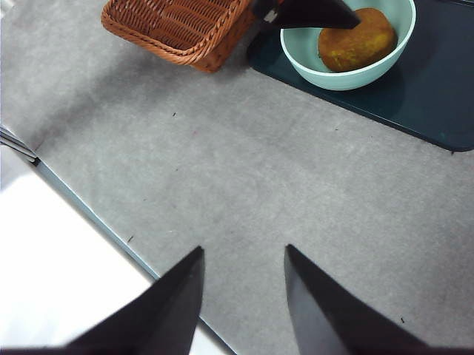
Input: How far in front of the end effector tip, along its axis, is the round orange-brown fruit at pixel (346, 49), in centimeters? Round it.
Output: 24 centimeters
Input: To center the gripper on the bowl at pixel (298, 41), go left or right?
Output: right
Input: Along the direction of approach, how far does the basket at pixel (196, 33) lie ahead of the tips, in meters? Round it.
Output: 0.38 meters
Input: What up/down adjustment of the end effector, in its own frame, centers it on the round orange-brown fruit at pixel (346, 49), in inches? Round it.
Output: up 3 inches
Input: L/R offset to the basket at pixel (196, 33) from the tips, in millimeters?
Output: left 61 millimeters
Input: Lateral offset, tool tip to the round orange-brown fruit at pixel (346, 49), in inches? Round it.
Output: right 4 inches
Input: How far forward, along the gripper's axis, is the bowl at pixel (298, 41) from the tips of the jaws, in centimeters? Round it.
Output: 27 centimeters
